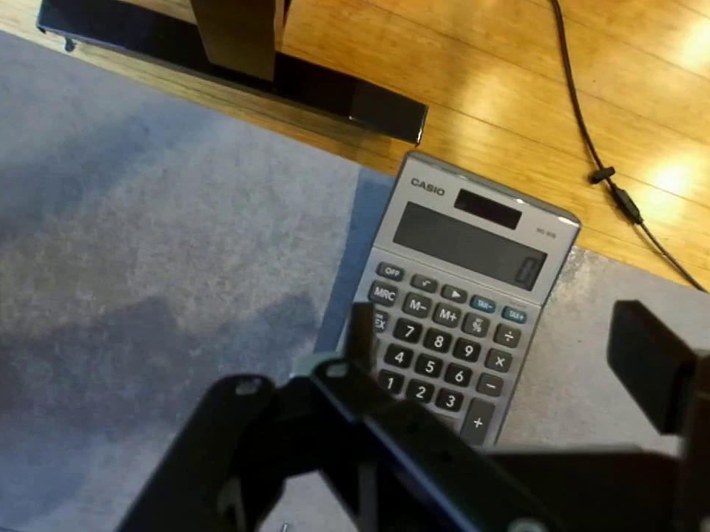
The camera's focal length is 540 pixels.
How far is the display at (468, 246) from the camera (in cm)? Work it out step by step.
Physical size ≈ 8.2 cm
Opposite edges: (399, 221), (538, 273)
Size in the image = √((538 - 399)² + (273 - 221)²) = 148 px
Depth = focal length × physical size / size in the image = 540 × 8.2 / 148 = 29.9 cm
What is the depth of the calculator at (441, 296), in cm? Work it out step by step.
Physical size ≈ 9.9 cm
Opposite edges: (365, 266), (533, 332)
Size in the image = √((533 - 365)² + (332 - 266)²) = 180 px
Depth = focal length × physical size / size in the image = 540 × 9.9 / 180 = 29.7 cm
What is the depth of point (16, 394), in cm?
25.7
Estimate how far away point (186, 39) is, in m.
0.95
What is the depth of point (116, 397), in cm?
26.6
